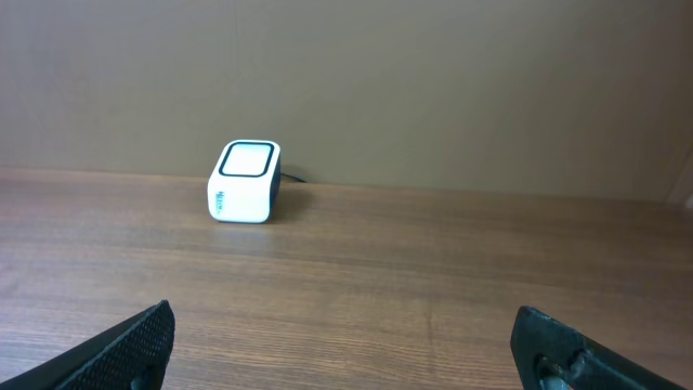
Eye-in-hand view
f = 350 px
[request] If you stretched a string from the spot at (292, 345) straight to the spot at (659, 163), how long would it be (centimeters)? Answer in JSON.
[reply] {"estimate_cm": 64.8}
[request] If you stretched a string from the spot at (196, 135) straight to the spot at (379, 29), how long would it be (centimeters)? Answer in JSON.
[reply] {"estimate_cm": 35.8}
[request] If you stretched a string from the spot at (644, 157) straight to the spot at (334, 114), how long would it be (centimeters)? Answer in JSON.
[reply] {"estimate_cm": 51.4}
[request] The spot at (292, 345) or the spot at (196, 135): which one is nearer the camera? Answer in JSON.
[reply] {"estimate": "spot at (292, 345)"}
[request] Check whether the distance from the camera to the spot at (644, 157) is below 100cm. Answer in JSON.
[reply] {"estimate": true}
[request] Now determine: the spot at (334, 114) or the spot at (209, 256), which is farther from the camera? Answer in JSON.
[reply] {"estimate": "spot at (334, 114)"}
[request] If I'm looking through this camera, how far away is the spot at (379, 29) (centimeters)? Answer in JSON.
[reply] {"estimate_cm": 52.1}
